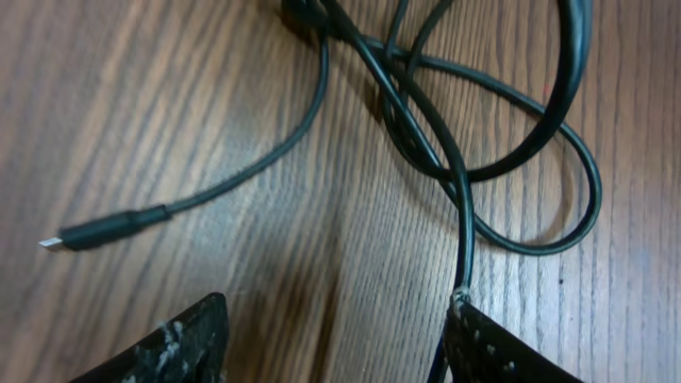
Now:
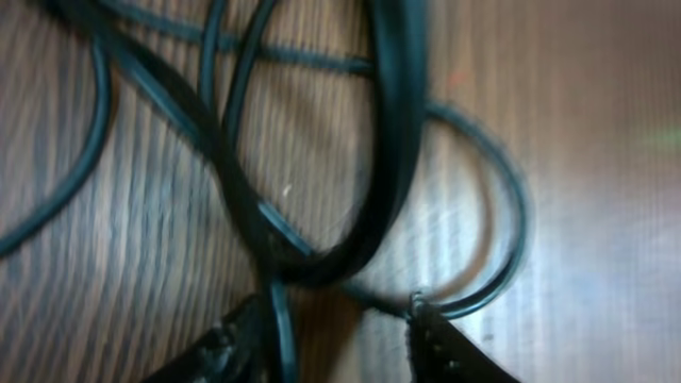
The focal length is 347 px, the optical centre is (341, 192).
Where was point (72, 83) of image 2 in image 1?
[301, 71]
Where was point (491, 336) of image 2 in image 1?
[561, 281]
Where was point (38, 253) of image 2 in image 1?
[275, 175]
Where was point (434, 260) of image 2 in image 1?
[524, 218]
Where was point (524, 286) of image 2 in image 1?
[592, 249]
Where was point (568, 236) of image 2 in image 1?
[630, 217]
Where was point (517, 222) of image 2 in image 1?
[589, 200]
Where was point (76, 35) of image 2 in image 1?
[305, 42]
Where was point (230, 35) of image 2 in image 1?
[397, 48]
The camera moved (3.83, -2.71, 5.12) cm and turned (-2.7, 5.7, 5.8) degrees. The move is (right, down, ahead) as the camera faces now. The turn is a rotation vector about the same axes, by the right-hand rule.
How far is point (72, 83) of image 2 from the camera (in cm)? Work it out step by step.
Same point in image 1: (301, 71)
Lens distortion: small
With the camera's turn undone = (301, 71) rotated by (2.7, -5.7, -5.8) degrees = (251, 57)
Parallax in x = 251 - 72 = 179 px
Pixels from centre = 251 - 341 = -90 px
Depth = (focal length * move right - pixels from centre * move ahead) / parallax = (347 * 3.83 - (-90) * 5.12) / 179 = (1329.01 - (-460.8)) / 179 = 1789.81 / 179 = 10.0 cm
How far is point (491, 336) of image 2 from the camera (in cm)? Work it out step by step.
Same point in image 1: (561, 281)
Lens distortion: small
With the camera's turn undone = (561, 281) rotated by (2.7, -5.7, -5.8) degrees = (520, 240)
Parallax in y = 240 - 336 = -96 px
Pixels from centre = 240 - 192 = 48 px
Depth = (focal length * move down - pixels from centre * move ahead) / parallax = (347 * (-2.71) - 48 * 5.12) / (-96) = (-940.37 - 245.76) / (-96) = -1186.13 / (-96) = 12.4 cm
